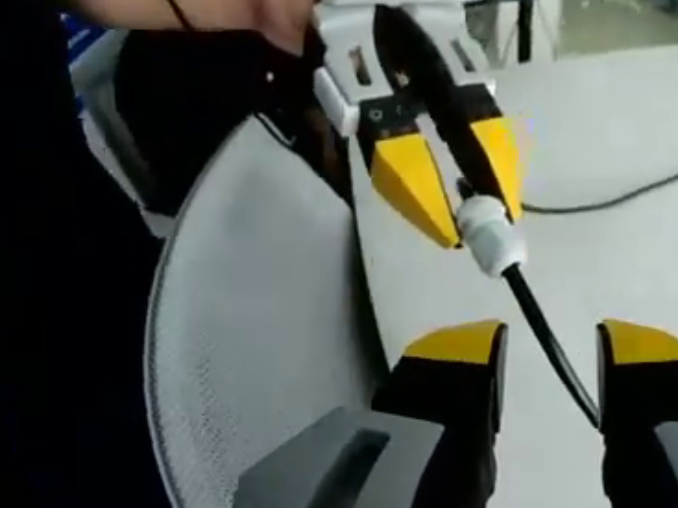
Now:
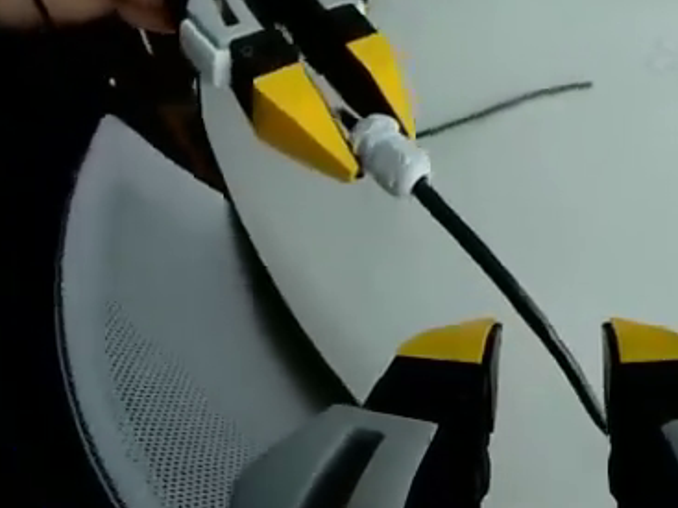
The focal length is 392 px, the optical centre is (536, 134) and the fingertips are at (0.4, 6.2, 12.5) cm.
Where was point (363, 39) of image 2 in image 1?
[486, 121]
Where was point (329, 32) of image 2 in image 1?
[456, 108]
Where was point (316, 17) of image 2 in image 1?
[446, 91]
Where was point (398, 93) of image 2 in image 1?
[510, 178]
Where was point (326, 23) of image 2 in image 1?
[454, 99]
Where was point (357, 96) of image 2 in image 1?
[473, 173]
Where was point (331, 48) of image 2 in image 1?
[455, 124]
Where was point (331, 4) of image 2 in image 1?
[463, 81]
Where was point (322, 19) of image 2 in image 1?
[451, 94]
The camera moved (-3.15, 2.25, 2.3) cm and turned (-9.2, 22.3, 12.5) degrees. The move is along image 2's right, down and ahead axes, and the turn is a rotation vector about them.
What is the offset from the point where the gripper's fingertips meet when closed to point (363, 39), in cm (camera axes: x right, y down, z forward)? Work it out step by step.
Match in image 1: (486, 121)
Lens distortion: too large to triangulate
Depth by eye ≈ 14.1 cm
Right of the camera ≈ -6.9 cm
Down from the camera ≈ -3.7 cm
Offset = (right, down, depth) − fingertips = (-6.9, -3.7, 14.1) − (0.4, 6.2, 12.5) = (-7.3, -9.9, 1.6) cm
Would the fingertips close on that exact spot? no
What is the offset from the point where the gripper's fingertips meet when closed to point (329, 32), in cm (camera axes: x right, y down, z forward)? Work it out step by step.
Match in image 1: (456, 108)
Lens distortion: too large to triangulate
Depth by eye ≈ 13.7 cm
Right of the camera ≈ -8.3 cm
Down from the camera ≈ -4.1 cm
Offset = (right, down, depth) − fingertips = (-8.3, -4.1, 13.7) − (0.4, 6.2, 12.5) = (-8.7, -10.3, 1.2) cm
Would the fingertips close on that exact spot? no
